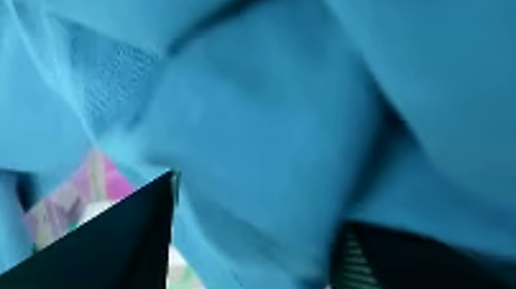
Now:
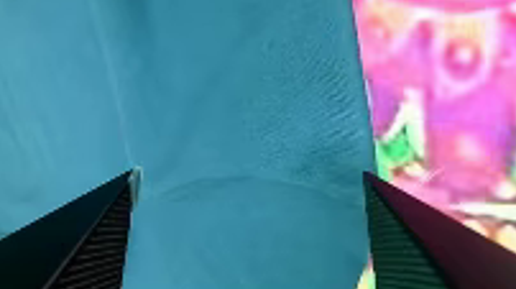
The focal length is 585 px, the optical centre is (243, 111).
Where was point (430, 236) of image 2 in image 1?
on the gripper
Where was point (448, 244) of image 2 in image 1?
on the gripper
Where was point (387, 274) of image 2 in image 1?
on the gripper
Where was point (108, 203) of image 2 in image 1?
on the gripper
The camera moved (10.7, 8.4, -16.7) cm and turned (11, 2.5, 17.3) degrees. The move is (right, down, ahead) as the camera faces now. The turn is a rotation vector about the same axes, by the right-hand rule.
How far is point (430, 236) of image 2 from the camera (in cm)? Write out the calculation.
Same point in image 1: it moves with the camera, so can't triangulate
Estimated depth ≈ 14.7 cm
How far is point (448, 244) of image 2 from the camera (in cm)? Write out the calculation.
Same point in image 1: it moves with the camera, so can't triangulate
Estimated depth ≈ 14.2 cm
